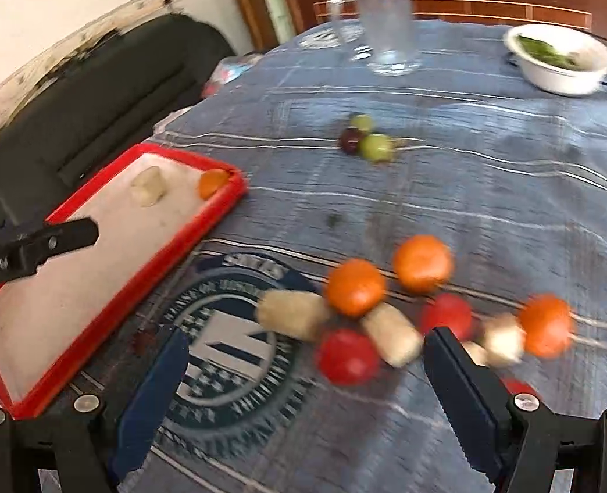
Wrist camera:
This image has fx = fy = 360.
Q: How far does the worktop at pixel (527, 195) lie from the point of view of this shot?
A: Approx. 24.5 centimetres
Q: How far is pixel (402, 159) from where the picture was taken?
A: Approx. 31.6 centimetres
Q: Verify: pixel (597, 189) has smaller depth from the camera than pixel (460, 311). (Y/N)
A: N
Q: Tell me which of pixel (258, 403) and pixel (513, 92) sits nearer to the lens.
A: Pixel (258, 403)
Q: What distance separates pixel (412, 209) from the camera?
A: Approx. 27.2 centimetres
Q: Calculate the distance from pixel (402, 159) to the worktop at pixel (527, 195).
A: Approx. 12.1 centimetres
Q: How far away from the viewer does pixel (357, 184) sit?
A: Approx. 30.9 centimetres
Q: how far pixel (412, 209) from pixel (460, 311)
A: Approx. 11.4 centimetres
